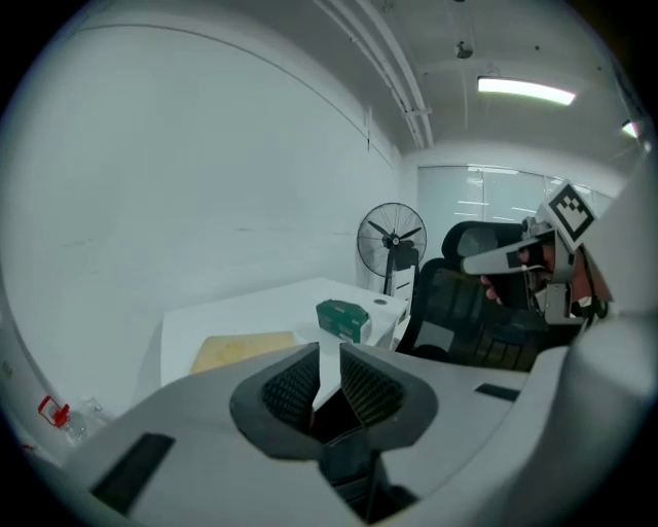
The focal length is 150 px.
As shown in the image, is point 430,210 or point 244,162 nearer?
point 244,162

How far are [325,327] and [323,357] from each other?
0.389 ft

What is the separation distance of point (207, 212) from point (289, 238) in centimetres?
49.2

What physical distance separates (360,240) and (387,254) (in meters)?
0.459

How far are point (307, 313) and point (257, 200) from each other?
642mm

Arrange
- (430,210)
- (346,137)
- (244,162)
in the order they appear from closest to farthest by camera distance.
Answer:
(244,162) → (346,137) → (430,210)

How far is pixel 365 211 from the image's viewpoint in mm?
1643

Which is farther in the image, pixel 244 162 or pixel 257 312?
pixel 244 162

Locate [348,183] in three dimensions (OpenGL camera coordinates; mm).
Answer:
(190, 756, -1342)

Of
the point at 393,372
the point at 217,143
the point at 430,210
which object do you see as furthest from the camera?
the point at 430,210

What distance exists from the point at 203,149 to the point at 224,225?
0.380 meters

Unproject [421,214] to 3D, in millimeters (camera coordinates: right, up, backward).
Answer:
(1692, 911, -2495)

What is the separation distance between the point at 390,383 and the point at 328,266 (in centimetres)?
124.4

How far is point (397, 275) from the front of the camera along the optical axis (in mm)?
1028

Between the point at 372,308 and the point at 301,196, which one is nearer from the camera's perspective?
the point at 372,308

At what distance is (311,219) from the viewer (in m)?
1.081

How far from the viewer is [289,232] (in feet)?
3.142

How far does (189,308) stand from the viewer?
0.528 meters

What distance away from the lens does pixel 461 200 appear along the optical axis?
203.5cm

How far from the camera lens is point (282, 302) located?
696 millimetres

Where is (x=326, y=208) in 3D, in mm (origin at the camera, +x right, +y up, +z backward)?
(-10, 446, -1184)

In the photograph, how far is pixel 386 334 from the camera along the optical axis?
49.9cm

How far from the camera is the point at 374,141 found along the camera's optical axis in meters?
1.635
